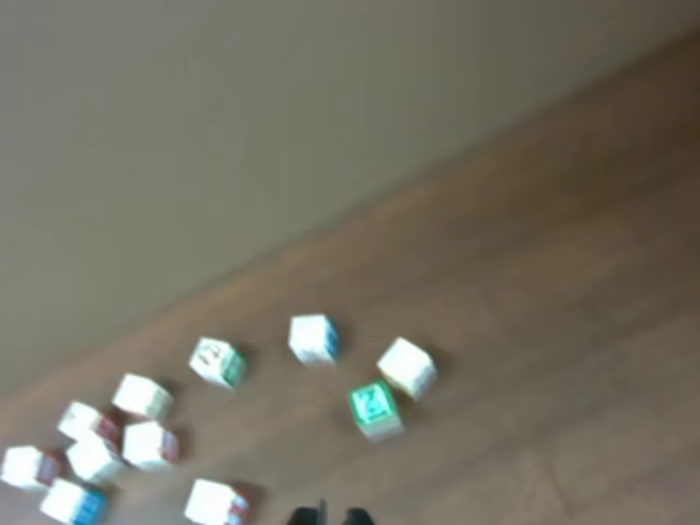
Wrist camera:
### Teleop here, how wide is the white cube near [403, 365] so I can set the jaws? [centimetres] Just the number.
4.3

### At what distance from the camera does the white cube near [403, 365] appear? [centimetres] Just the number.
46.3

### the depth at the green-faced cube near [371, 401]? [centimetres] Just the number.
45.4

